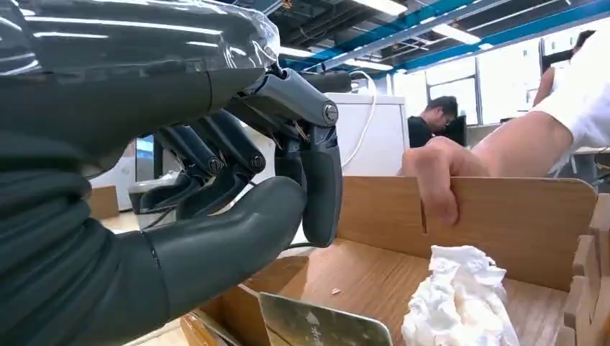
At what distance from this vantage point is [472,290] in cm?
13.3

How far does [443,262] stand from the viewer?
140 millimetres

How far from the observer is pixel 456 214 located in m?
0.199

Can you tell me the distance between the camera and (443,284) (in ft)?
0.440

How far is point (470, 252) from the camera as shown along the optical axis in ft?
0.448

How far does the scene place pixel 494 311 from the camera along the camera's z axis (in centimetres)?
12.5

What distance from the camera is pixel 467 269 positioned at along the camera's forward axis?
13.5cm

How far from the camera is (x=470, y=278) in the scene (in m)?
0.134

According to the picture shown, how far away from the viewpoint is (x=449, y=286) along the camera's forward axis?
0.133 metres
